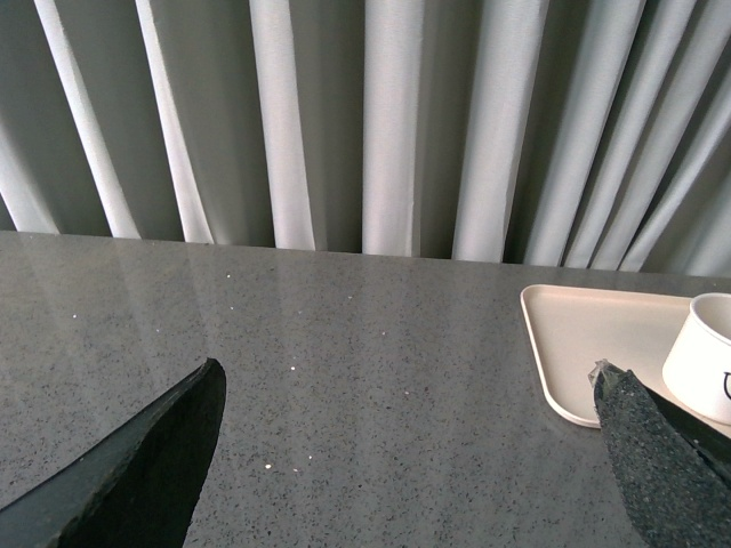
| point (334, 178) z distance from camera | 63.3cm |
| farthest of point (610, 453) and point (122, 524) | Point (610, 453) |
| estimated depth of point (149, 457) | 7.1cm |
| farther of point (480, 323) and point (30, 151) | Point (30, 151) |
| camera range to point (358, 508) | 33.2cm |
